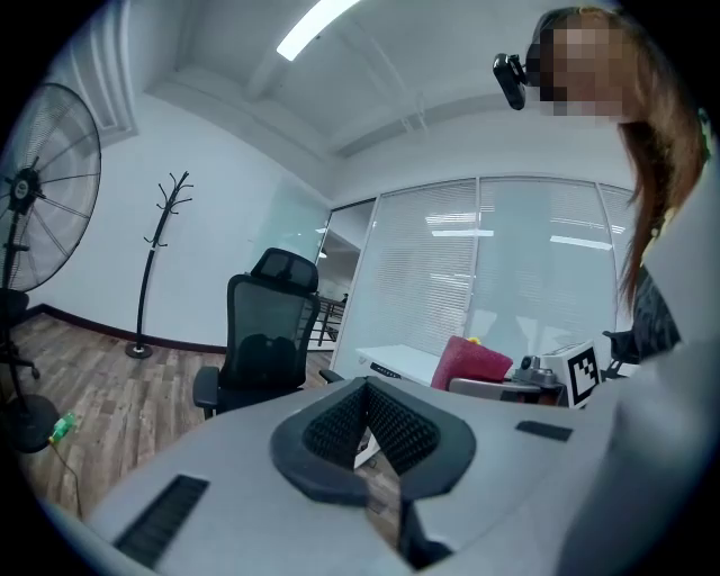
**Question:** How far from the camera would you say point (232, 330) is (feet)? Use a full sentence.
**Answer:** The range from the camera to point (232, 330) is 2.2 feet.

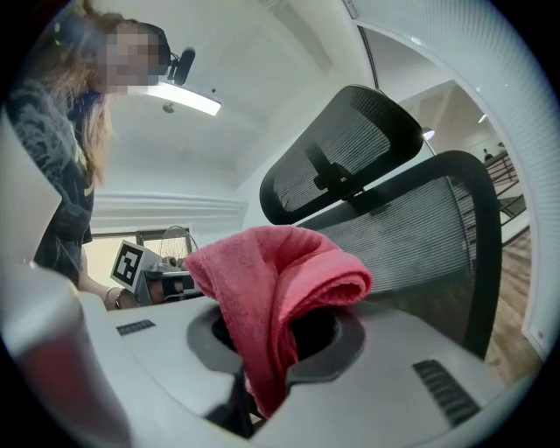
**Question:** How far from the camera would you say point (363, 179) is (feet)? Use a full sentence.
**Answer:** The range from the camera to point (363, 179) is 0.7 feet.

